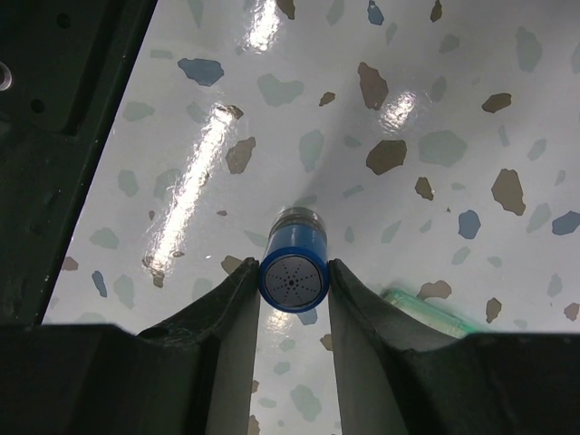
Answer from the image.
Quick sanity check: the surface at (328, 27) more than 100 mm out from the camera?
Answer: Yes
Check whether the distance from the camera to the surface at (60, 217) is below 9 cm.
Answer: No
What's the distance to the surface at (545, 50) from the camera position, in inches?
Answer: 6.5 in
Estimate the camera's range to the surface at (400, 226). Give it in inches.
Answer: 7.4 in
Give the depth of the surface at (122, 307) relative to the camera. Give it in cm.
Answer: 20.5 cm
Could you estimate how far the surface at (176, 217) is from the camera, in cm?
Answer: 19.0 cm
